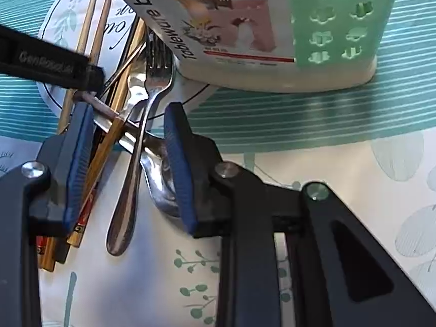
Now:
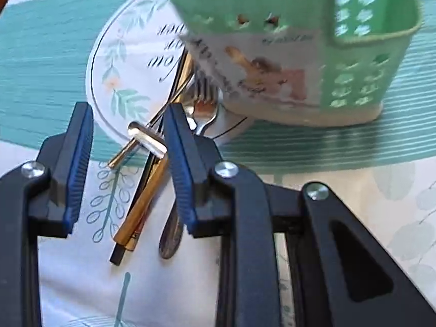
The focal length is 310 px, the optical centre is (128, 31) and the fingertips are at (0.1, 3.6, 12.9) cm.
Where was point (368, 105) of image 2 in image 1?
[358, 61]
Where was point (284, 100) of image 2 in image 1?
[247, 53]
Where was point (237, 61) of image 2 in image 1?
out of view
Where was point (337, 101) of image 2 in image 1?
[318, 54]
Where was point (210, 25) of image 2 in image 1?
out of view
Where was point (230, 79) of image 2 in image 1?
[173, 27]
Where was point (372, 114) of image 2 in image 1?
[364, 75]
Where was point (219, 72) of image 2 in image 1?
[156, 17]
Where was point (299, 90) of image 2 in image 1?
[264, 36]
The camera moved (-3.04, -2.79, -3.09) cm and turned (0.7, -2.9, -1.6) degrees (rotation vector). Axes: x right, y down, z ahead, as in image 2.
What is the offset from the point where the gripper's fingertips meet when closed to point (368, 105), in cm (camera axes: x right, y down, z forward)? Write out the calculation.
Same point in image 1: (358, 61)
Lens distortion: too large to triangulate
Depth ≈ 15.1 cm
Right of the camera ≈ 15.5 cm
Down from the camera ≈ 4.8 cm
Offset = (right, down, depth) − fingertips = (15.5, 4.8, 15.1) − (0.1, 3.6, 12.9) = (15.4, 1.2, 2.2) cm
Between the fingers? no
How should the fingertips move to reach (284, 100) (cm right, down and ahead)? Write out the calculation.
Same point in image 1: (247, 53)
Lens distortion: too large to triangulate
Depth ≈ 16.6 cm
Right of the camera ≈ 9.3 cm
Down from the camera ≈ 4.1 cm
Offset = (right, down, depth) − fingertips = (9.3, 4.1, 16.6) − (0.1, 3.6, 12.9) = (9.2, 0.5, 3.7) cm
Between the fingers? no
